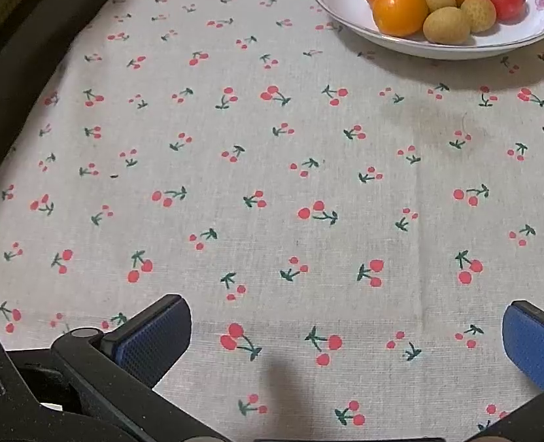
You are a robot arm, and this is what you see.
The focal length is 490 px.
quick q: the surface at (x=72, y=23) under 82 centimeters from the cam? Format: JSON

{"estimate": true}

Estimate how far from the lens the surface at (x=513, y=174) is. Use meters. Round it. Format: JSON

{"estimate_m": 0.24}

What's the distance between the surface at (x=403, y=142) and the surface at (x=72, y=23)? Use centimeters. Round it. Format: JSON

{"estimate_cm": 28}

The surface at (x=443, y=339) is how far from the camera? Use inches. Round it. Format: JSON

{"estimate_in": 8}

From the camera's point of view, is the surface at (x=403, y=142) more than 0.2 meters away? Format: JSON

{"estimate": true}

